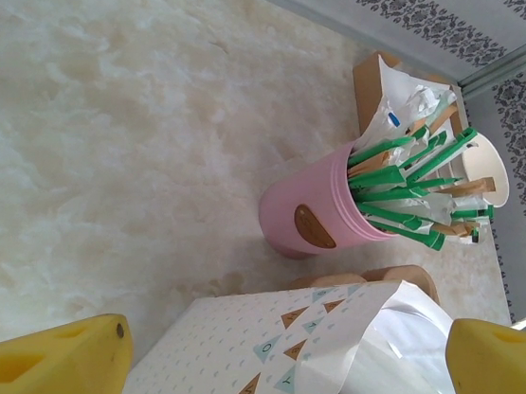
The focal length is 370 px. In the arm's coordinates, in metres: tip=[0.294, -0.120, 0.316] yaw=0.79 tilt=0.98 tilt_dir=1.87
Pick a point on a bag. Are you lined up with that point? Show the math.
Bag: at (226, 357)
Going straight down, the gripper lands at: (90, 339)
Error right in the image: about 0.043 m
Error up in the image: about -0.009 m
Image right, in the arm's axes = (cos(yaw), sin(yaw)) = (cos(0.79), sin(0.79)) = (0.704, 0.710)
Image up, in the arm's axes = (-sin(yaw), cos(yaw)) = (-0.710, 0.704)
Move = error right * image right + error up * image up = 0.043 * (0.704, 0.710) + (-0.009) * (-0.710, 0.704) = (0.037, 0.024) m
Target = tip + move = (0.294, -0.120) + (0.037, 0.024) = (0.331, -0.096) m
Length of the move = sqrt(0.037^2 + 0.024^2) = 0.044 m
Lined up (within 0.02 m)? 0.044 >= 0.02, so no
